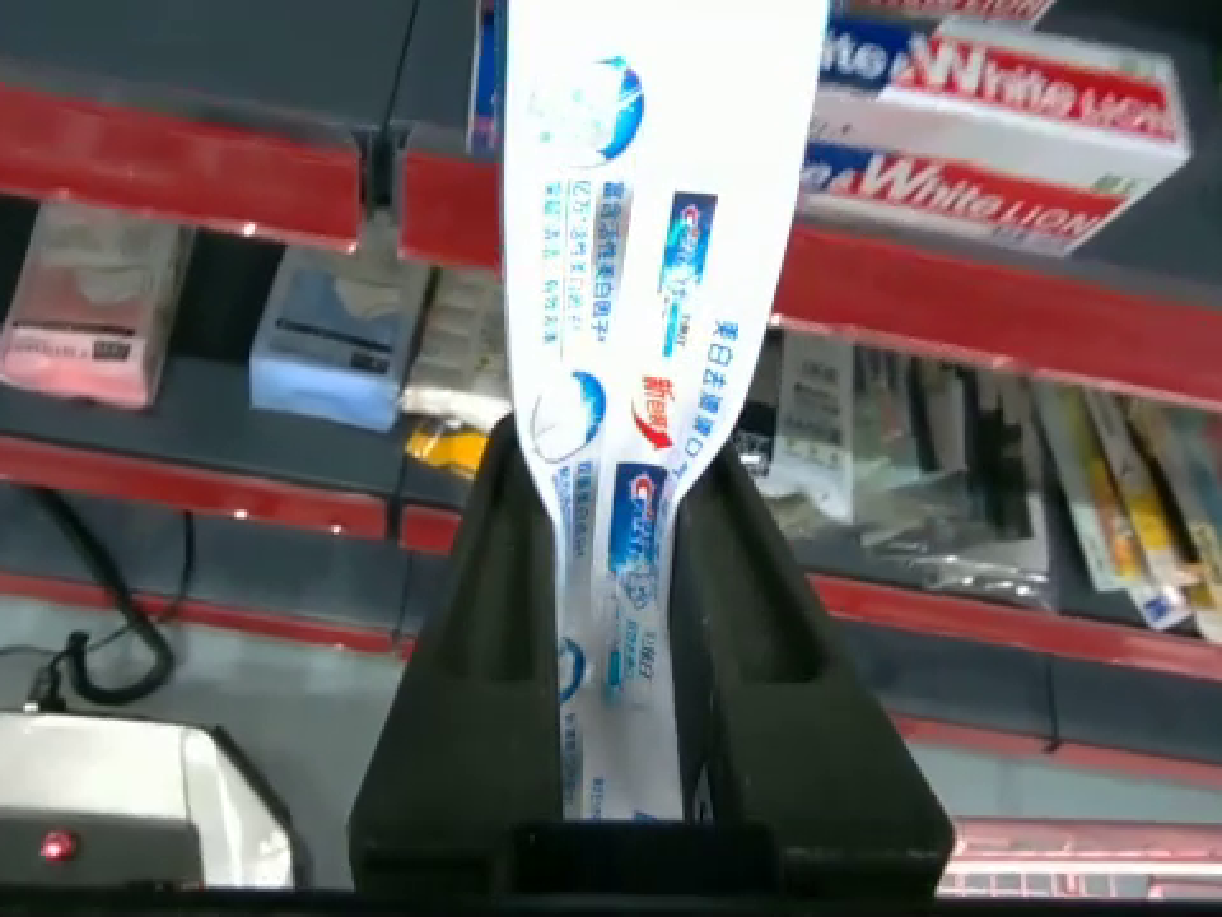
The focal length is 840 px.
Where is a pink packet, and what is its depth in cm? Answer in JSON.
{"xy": [103, 276], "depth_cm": 65.5}
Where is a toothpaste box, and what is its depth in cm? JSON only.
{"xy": [996, 131], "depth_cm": 25.8}
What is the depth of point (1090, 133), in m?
0.257
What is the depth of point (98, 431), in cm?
65.7
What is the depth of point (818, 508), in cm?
61.2
